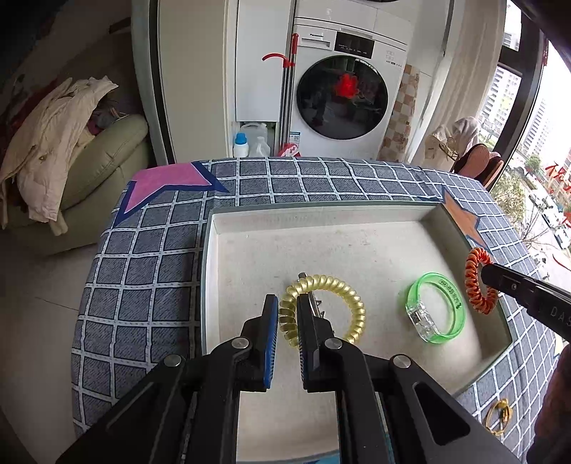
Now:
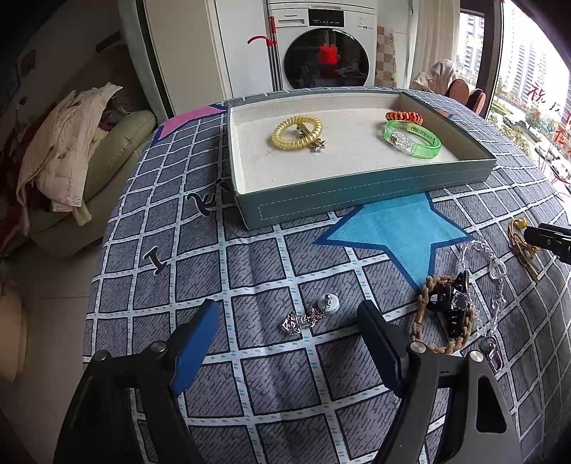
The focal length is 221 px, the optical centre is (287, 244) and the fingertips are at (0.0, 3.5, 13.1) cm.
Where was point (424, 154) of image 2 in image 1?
[442, 340]
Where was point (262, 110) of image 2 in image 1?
[253, 221]
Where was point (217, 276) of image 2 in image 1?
out of view
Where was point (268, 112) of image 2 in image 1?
[261, 224]
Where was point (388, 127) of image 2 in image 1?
[415, 288]
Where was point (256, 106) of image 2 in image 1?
[245, 215]
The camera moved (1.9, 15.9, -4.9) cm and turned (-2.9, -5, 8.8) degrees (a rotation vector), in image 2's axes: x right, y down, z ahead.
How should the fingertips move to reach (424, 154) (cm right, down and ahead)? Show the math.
Same point in image 1: (442, 340)
Lens distortion: too large to triangulate
Depth by eye ≈ 19.7 cm
Right of the camera ≈ 15.2 cm
Down from the camera ≈ -10.0 cm
From the fingertips = (right, down, depth) − fingertips = (15.2, -10.0, 19.7) − (0.0, 3.5, 13.1) = (15.2, -13.5, 6.6) cm
Between the fingers? no
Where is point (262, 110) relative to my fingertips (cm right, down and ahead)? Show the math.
Same point in image 1: (253, 221)
Lens distortion: too large to triangulate
Depth by eye ≈ 27.1 cm
Right of the camera ≈ -3.6 cm
Down from the camera ≈ -18.9 cm
From the fingertips = (right, down, depth) − fingertips = (-3.6, -18.9, 27.1) − (0.0, 3.5, 13.1) = (-3.6, -22.4, 14.0) cm
Between the fingers? no
